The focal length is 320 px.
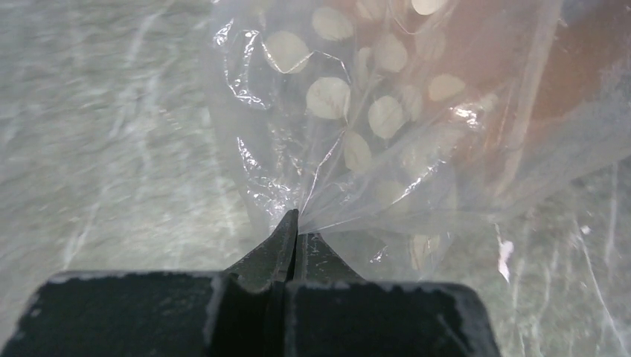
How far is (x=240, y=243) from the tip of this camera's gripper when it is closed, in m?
0.101

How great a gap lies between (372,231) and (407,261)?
0.117 feet

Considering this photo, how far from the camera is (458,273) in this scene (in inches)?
9.99

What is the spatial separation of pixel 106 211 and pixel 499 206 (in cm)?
30.1

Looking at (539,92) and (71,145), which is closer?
(71,145)

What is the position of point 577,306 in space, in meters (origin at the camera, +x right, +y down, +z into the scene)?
(0.218, 0.105, 0.264)

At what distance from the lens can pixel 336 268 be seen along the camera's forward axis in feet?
0.268

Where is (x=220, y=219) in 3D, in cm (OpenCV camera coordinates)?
(-6.8, 2.9, 23.4)

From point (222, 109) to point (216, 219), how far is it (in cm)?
8.1

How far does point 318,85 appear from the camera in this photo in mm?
223

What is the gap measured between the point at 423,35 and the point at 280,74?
11.6cm

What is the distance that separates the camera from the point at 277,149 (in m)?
0.215

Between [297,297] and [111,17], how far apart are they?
11.69 inches

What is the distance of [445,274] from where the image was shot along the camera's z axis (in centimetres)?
25.2

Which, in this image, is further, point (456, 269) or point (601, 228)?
point (601, 228)

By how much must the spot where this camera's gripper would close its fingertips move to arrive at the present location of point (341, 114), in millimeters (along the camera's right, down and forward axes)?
(25, -63, 74)

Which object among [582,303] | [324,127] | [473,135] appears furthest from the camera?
[582,303]

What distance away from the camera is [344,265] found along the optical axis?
0.085 metres

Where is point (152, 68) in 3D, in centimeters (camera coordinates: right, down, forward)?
(-12.4, -8.6, 24.4)

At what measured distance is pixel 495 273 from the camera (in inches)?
10.16

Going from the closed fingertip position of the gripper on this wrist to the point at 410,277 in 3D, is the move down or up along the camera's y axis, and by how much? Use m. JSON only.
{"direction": "down", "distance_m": 0.054}

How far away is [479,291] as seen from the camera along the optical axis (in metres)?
0.254

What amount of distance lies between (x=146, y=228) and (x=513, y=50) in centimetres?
32.2

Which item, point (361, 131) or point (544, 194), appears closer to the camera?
point (361, 131)

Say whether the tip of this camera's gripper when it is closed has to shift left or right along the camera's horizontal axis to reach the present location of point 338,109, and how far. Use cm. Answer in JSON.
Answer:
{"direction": "right", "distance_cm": 2.2}

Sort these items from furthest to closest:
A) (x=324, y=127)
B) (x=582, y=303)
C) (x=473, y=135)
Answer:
(x=582, y=303)
(x=473, y=135)
(x=324, y=127)

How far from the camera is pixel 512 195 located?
0.873ft
